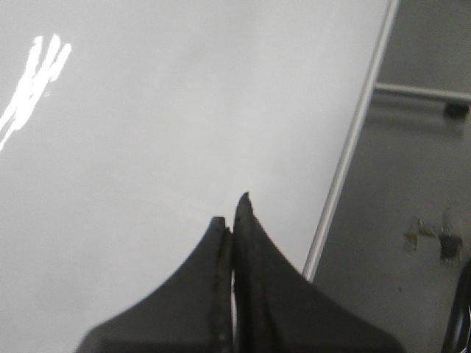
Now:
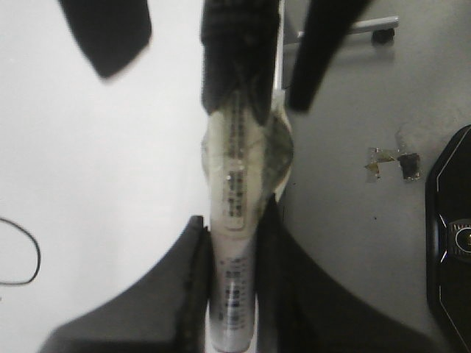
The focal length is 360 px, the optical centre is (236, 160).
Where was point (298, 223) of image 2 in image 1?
[320, 268]
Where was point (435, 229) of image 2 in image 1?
[460, 319]
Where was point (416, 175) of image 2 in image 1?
[454, 259]
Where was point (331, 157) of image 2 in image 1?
[371, 215]
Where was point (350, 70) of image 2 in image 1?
[414, 136]
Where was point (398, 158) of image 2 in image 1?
[440, 236]
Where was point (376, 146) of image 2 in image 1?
[420, 217]
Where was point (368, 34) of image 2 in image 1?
[441, 104]
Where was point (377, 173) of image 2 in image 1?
[414, 245]
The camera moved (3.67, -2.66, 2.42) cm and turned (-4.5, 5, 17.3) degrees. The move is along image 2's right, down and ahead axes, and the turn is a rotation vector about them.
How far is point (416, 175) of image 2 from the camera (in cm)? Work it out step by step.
In image 1: (454, 259)
Lens distortion: small
Without the rotation = (454, 259) rotated by (4.5, -5, -17.3) degrees = (425, 165)
Shift in y = 165 − 175 = -10 px
Pixels from centre = 165 − 160 = 5 px
Depth = (focal length × move down − pixels from centre × move ahead) / shift = (360 × (-2.66) − 5 × 2.42) / (-10) = (-957.6 − 12.1) / (-10) = -969.7 / (-10) = 97.0 cm
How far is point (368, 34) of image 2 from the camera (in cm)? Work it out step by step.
In image 1: (441, 104)
Lens distortion: small
Without the rotation = (441, 104) rotated by (4.5, -5, -17.3) degrees = (376, 25)
Shift in y = 25 − 34 = -9 px, too small to triangulate
Depth by eye ≈ 112.8 cm
